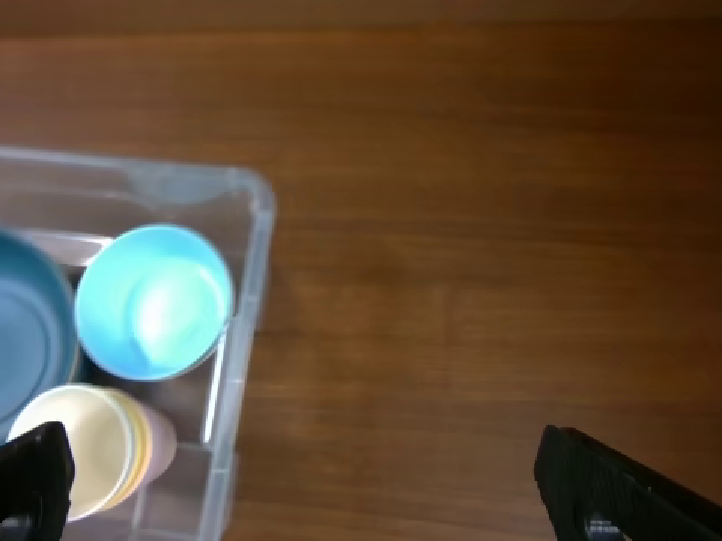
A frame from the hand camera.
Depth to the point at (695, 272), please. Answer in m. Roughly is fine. Around 0.46 metres.
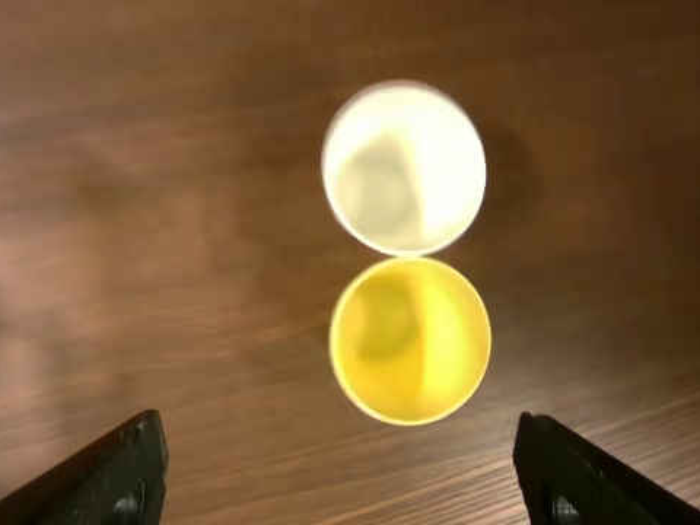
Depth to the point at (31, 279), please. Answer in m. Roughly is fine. Around 0.27 metres.
